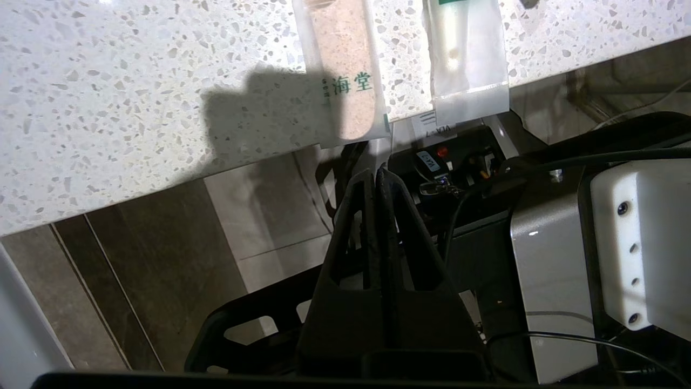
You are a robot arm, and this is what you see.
Question: Can you tell if the surface at (115, 135) is more than 7 centimetres away from the camera? Answer yes or no.
Answer: yes

Question: How far apart are the surface at (114, 351) and the counter @ (135, 108) in real space, point to point (cm)? Round it. Write numbers in words.
Answer: forty-six centimetres

Question: What's the camera depth reading for the surface at (557, 111) (cm)? Round it. Write numbers in words.
Answer: one hundred twelve centimetres

Question: Compute the depth of the counter @ (135, 108) in camera coordinates. Give it in cm. Round it. Write numbers in words.
Answer: seventeen centimetres

Question: Could you figure out which of the surface at (114, 351) and the surface at (74, 198) is farther away?
Answer: the surface at (114, 351)

Question: Is it more than 40 centimetres from the camera to the surface at (174, 240)? Answer yes or no.
Answer: yes

Question: Depth estimate for the surface at (312, 119), please. Give it in cm. Round it. Write numbers in words.
Answer: nineteen centimetres

Question: Estimate the distance from the camera to the surface at (556, 42). Give it in cm. Round it. Write numbers in words.
Answer: nineteen centimetres

